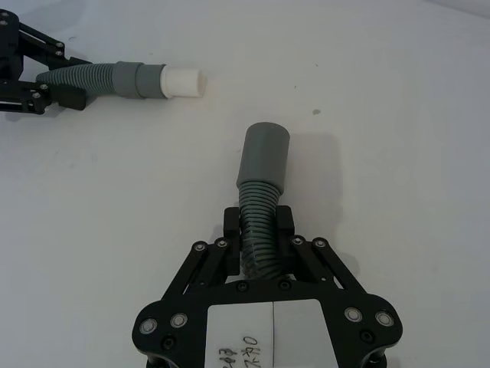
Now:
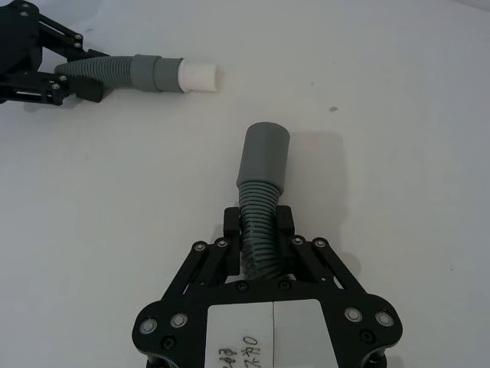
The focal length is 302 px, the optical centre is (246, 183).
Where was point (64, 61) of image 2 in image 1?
[46, 70]
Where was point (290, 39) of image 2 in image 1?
[272, 43]
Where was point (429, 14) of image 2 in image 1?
[408, 16]
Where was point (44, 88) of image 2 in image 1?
[25, 97]
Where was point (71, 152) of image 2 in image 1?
[54, 161]
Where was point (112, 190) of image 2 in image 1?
[95, 198]
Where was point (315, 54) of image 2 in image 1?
[297, 58]
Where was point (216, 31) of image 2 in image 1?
[199, 37]
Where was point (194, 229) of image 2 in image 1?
[178, 235]
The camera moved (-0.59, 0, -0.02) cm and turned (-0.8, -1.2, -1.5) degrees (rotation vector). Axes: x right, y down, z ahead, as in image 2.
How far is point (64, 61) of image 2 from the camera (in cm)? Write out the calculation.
Match in image 1: (46, 70)
Lens distortion: small
With the camera's turn undone = (46, 70) rotated by (0.8, 1.2, 1.5) degrees = (57, 62)
Parallax in x = 57 - 64 = -7 px, too small to triangulate
Estimated depth ~ 26.4 cm
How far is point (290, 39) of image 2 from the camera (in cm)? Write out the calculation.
Match in image 1: (272, 43)
Lens distortion: small
With the camera's turn undone = (272, 43) rotated by (0.8, 1.2, 1.5) degrees = (282, 38)
Parallax in x = 282 - 290 = -8 px, too small to triangulate
Estimated depth ~ 23.3 cm
